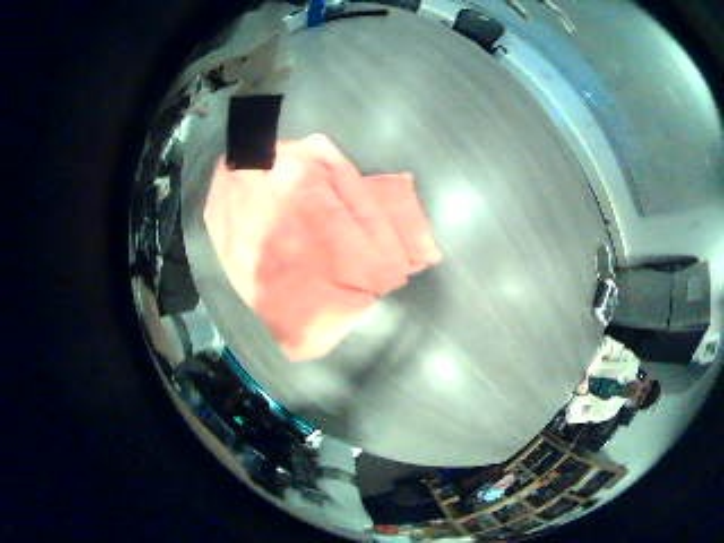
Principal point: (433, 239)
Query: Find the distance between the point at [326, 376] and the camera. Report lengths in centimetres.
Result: The range from the camera to the point at [326, 376] is 20.2cm.
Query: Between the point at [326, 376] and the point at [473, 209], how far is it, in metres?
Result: The point at [473, 209] and the point at [326, 376] are 0.413m apart.
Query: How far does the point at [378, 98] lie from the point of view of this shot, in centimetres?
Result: The depth of the point at [378, 98] is 30.1cm.
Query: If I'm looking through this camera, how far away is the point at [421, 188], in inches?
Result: The depth of the point at [421, 188] is 12.0in.
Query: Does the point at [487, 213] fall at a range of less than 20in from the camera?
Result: Yes.
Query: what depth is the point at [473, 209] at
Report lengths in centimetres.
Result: From the viewpoint of this photo, the point at [473, 209] is 33.4cm away.
